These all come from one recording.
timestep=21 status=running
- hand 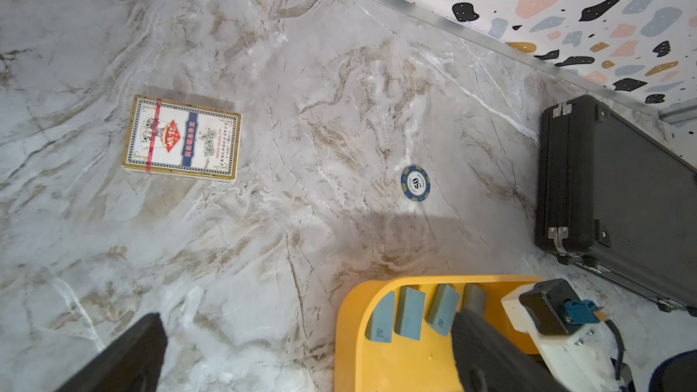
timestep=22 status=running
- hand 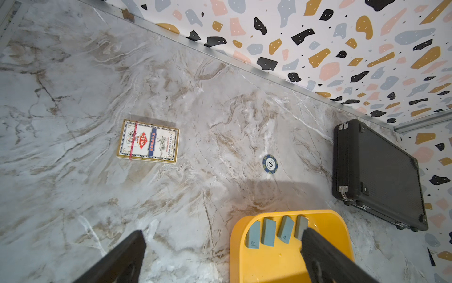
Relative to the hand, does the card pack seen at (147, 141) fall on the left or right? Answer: Easy: left.
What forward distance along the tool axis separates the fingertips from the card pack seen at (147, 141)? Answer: Approx. 17.3 cm.
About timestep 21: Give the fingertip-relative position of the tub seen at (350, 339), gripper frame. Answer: Estimate: 3.4 cm right, 13.9 cm down and 8.7 cm forward.
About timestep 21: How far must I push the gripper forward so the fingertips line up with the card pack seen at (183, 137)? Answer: 16.5 cm forward.
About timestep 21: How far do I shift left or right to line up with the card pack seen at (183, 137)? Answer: Probably 10.6 cm left.
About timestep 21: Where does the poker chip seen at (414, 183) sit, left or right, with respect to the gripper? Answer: From what I can see, right.
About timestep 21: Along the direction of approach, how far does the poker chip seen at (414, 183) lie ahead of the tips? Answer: About 22.7 cm along the axis.
